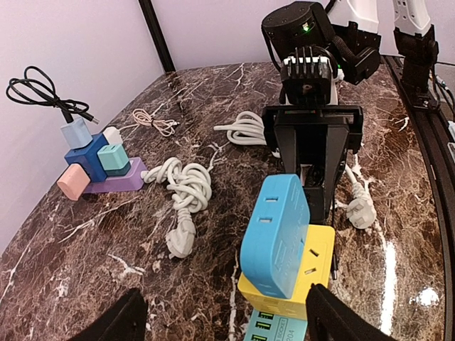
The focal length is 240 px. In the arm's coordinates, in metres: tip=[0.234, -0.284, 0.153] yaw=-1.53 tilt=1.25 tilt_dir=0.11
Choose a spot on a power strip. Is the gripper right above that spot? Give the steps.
Power strip: at (266, 327)
Where the gripper would land: (257, 336)
Offset right in the image ≈ 0.007 m
Offset up in the image ≈ 0.007 m
Image right, in the arm's axes = (cos(yaw), sin(yaw)) = (cos(-1.53), sin(-1.53)) = (0.041, -0.999)
Image up, in the arm's axes = (-sin(yaw), cos(yaw)) = (0.999, 0.041)
Move = offset right × image right + offset up × image up = 0.007 × (0.041, -0.999) + 0.007 × (0.999, 0.041) = (0.007, -0.007) m
Goal = tip + move = (0.234, -0.284) + (0.007, -0.007) = (0.241, -0.291) m
Length of the move = √(0.007² + (-0.007)²) = 0.010 m
Lined up (within 0.02 m)? 0.010 < 0.02, so yes
